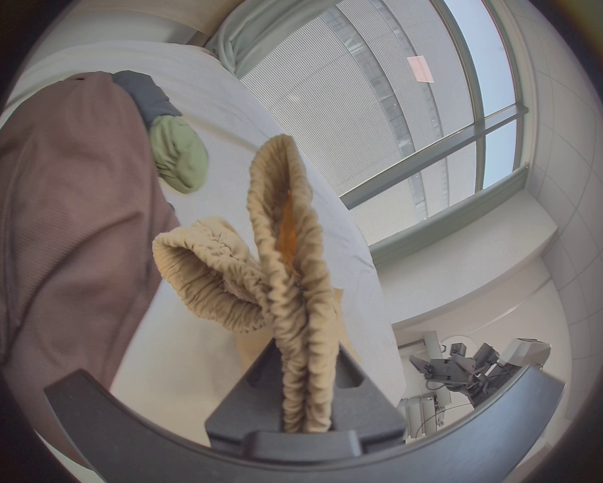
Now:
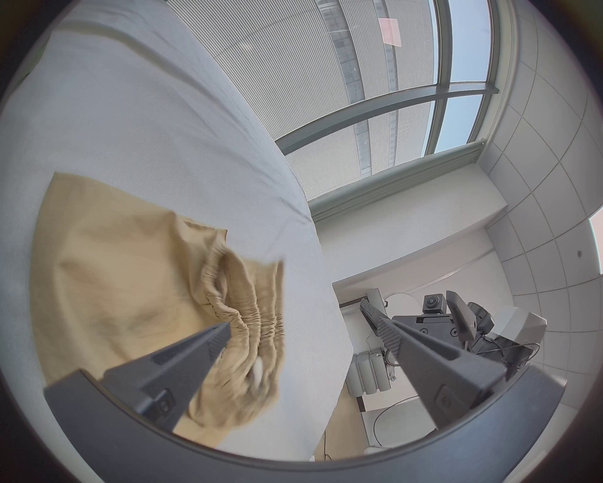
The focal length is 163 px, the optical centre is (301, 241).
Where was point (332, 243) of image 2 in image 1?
[391, 284]
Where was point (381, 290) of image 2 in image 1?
[438, 333]
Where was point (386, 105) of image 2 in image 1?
[436, 155]
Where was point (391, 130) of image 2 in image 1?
[442, 173]
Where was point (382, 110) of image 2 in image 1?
[433, 160]
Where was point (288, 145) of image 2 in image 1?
[352, 200]
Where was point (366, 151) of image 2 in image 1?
[421, 197]
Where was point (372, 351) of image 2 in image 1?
[424, 395]
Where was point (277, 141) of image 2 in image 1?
[342, 198]
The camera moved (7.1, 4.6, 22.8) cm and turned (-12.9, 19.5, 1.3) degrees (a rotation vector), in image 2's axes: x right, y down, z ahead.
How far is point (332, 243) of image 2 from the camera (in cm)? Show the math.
Match in image 1: (391, 284)
Lens distortion: too large to triangulate
Depth by eye ≈ 194.0 cm
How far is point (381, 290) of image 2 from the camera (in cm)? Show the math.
Match in image 1: (438, 333)
Lens distortion: too large to triangulate
Depth by eye ≈ 219.4 cm
